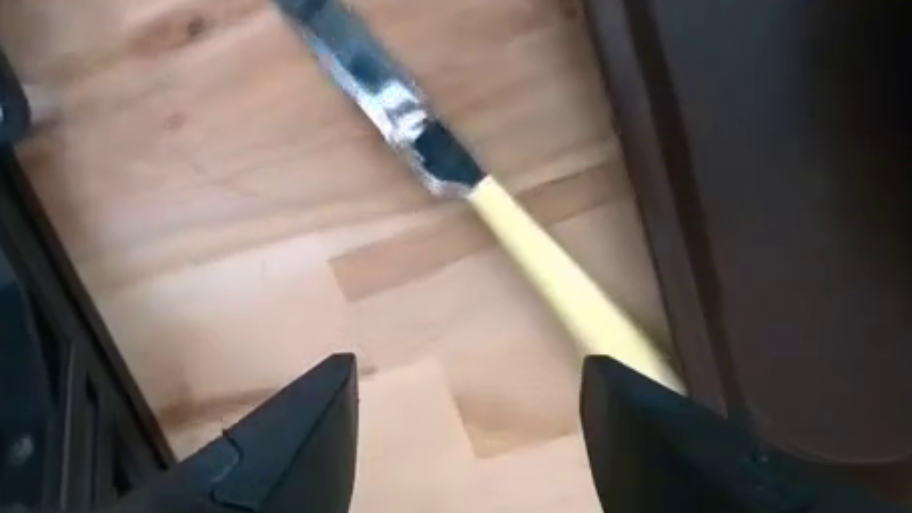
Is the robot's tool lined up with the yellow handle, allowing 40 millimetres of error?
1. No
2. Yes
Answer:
1
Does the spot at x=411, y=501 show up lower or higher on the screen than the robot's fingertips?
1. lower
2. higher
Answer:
1
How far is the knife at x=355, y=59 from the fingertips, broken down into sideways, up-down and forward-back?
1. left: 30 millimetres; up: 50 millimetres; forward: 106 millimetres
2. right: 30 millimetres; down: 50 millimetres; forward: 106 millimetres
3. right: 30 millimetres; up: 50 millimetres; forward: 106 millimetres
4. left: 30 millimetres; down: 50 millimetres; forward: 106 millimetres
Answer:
1
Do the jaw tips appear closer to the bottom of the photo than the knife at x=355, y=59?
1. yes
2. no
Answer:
1
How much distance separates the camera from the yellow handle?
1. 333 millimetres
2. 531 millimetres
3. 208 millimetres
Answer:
3
